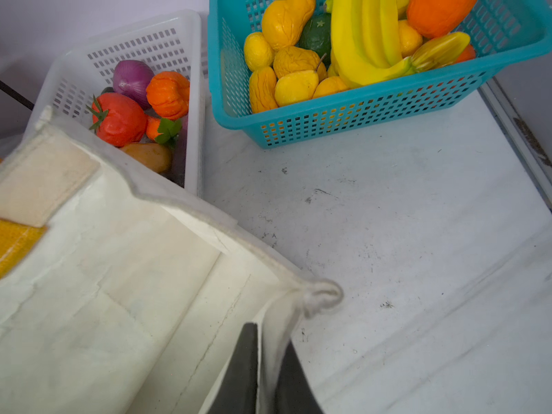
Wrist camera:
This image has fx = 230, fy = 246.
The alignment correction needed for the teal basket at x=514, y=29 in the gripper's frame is 273mm right and 128mm up.
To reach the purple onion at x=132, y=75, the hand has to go left.
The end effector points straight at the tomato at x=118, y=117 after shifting 198mm left and 38mm up.
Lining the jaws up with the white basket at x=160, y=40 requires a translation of 159mm left and 135mm up.
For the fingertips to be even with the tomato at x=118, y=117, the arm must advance 286mm.
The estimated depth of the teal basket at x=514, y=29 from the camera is 245mm.
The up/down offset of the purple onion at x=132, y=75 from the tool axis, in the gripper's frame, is 88mm up.
